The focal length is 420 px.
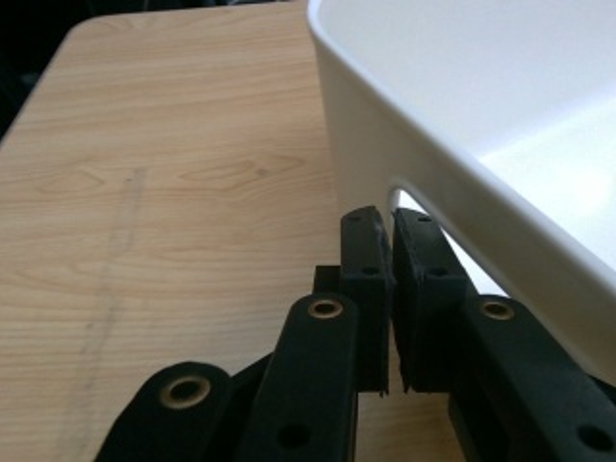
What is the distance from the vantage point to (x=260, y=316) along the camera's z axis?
160 millimetres

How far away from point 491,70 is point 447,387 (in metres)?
0.160

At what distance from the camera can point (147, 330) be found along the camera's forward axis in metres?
0.162

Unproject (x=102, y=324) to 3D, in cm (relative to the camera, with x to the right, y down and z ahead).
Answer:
(-7.7, 3.5, 16.6)

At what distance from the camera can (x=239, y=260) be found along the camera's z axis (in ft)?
0.583

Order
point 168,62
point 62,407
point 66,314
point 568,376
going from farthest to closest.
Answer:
point 168,62
point 66,314
point 62,407
point 568,376

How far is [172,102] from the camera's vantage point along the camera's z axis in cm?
25.9

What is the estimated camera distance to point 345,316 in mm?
70

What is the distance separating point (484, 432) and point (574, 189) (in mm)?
159

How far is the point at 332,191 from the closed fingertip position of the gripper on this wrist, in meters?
0.091

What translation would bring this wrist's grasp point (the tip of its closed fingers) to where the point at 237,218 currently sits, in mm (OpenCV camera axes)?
(-51, -13, 81)

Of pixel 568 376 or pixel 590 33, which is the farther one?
pixel 590 33

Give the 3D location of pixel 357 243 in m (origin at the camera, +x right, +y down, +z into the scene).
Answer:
(0.011, 0.003, 0.090)

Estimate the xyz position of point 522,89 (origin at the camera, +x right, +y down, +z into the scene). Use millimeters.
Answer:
(106, -70, 197)

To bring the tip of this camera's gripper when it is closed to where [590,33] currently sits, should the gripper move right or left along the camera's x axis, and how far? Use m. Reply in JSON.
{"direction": "right", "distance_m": 0.121}

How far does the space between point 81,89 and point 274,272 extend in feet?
0.644

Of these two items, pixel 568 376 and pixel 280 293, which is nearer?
pixel 568 376

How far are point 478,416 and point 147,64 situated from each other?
11.71 inches

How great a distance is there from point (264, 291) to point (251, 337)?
0.020 m

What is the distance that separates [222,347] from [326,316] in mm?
94

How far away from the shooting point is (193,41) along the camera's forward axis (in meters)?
0.307

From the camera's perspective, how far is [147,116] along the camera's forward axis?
0.251m

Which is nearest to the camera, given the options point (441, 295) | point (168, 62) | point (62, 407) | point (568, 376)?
point (568, 376)

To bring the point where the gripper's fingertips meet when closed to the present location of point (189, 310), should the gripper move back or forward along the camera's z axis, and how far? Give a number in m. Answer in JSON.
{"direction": "forward", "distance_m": 0.053}

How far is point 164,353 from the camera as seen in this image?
0.155 m

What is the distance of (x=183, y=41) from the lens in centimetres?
30.8

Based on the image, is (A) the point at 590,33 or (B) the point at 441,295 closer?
(B) the point at 441,295
